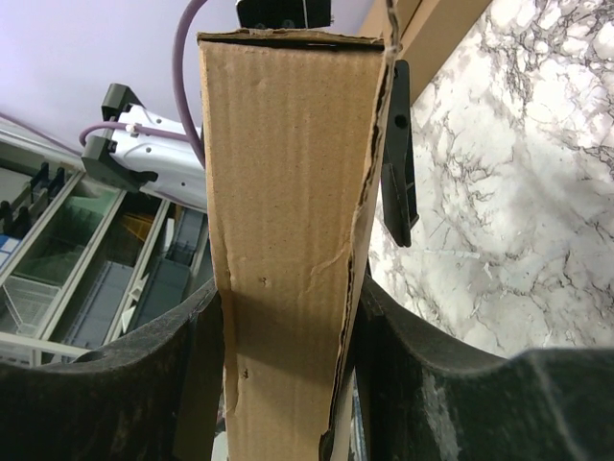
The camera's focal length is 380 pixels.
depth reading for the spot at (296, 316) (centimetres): 12
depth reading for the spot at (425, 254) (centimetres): 45
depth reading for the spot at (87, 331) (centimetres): 202
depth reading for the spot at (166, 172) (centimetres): 47
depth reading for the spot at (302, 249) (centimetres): 11
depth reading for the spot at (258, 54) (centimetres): 9
